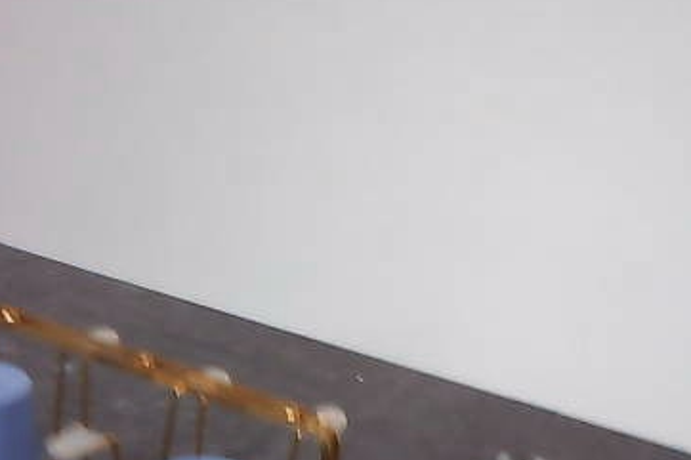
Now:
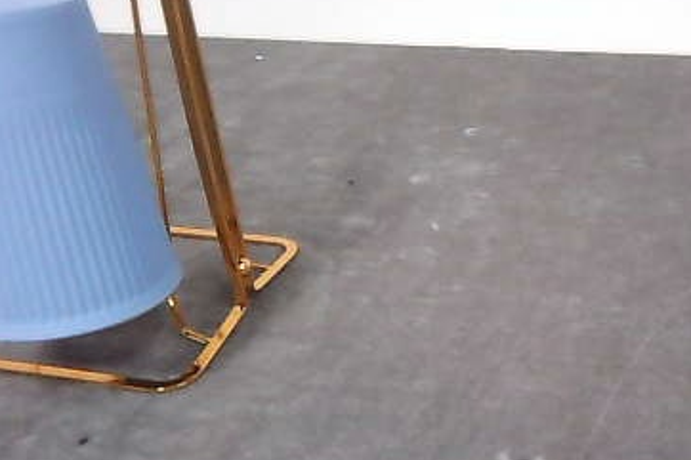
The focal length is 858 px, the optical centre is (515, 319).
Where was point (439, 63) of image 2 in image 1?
[504, 421]
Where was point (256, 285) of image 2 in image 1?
out of view
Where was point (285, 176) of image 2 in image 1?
out of view
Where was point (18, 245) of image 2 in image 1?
out of view
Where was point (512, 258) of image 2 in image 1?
out of view
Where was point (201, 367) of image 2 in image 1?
out of view
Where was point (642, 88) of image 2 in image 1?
out of view
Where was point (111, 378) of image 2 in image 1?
out of view
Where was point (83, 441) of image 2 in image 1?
out of view
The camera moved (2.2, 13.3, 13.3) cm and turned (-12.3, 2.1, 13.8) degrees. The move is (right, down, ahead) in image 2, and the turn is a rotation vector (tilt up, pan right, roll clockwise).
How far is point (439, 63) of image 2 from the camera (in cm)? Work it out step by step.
Match in image 1: (504, 421)
Lens distortion: small
With the camera's turn undone = (504, 421) rotated by (12.3, -2.1, -13.8) degrees = (475, 241)
Shift in y = 241 − 63 = 178 px
Pixels from centre = 241 − 319 = -78 px
Depth = (focal length × move down − pixels from centre × move ahead) ÷ shift = (858 × 13.3 − (-78) × 13.3) ÷ 178 = (11411.4 − (-1037.4)) ÷ 178 = 12448.8 ÷ 178 = 69.9 cm
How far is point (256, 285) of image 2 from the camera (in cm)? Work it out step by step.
Match in image 1: out of view, so can't triangulate
Estimated depth ≈ 40.4 cm
